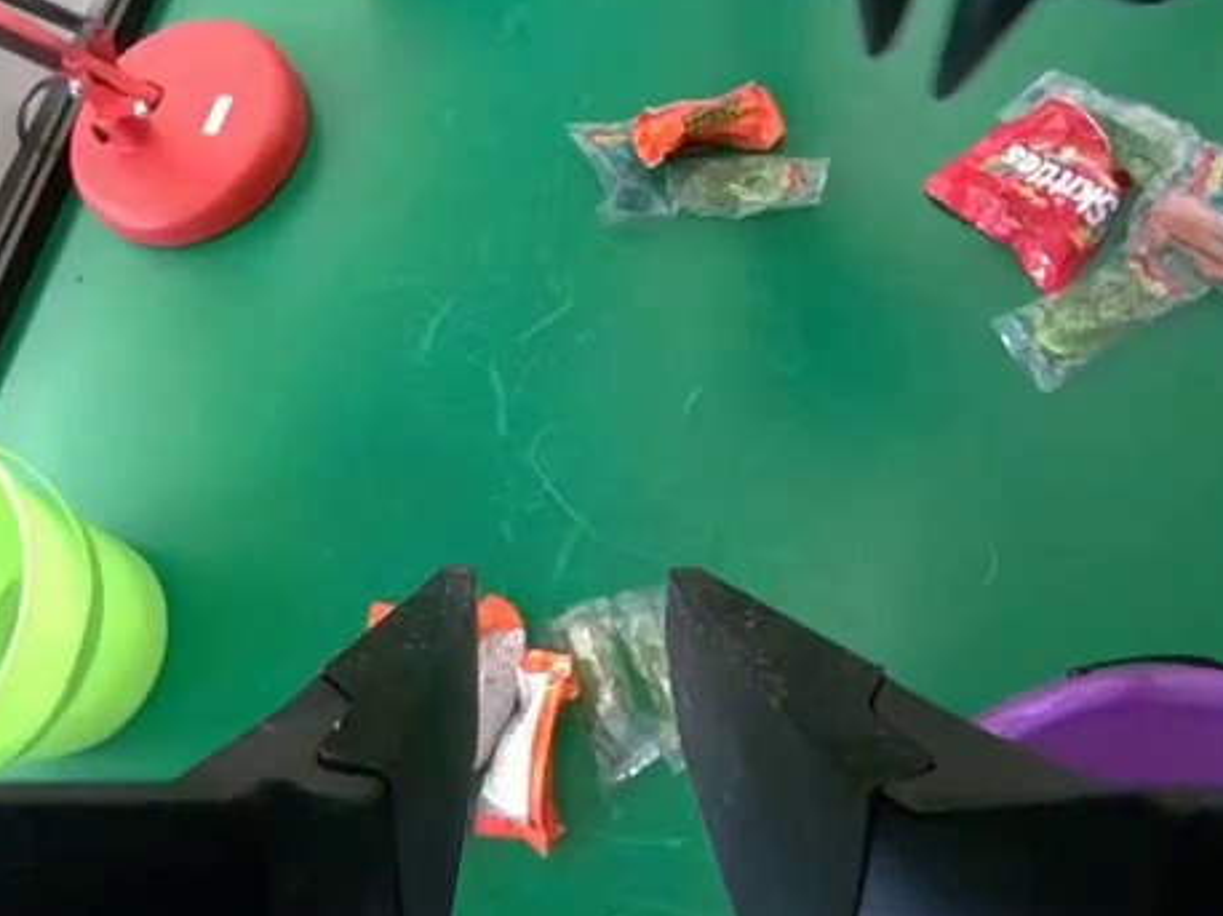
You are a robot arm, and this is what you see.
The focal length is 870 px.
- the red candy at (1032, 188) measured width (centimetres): 7.1
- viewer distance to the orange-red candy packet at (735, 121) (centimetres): 43.3
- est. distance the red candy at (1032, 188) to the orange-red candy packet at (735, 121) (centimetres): 13.8
